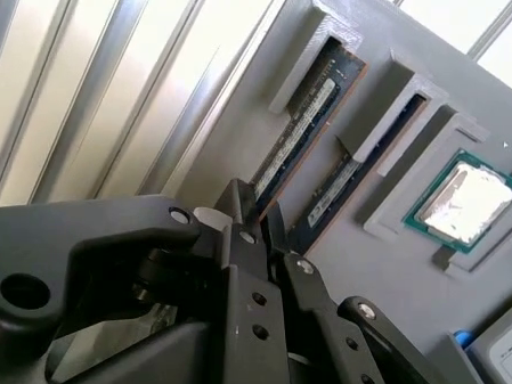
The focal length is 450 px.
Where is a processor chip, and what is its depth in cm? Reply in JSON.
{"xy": [470, 194], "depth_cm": 18.2}
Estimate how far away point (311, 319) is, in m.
0.10
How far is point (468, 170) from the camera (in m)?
0.18
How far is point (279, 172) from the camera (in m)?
0.14
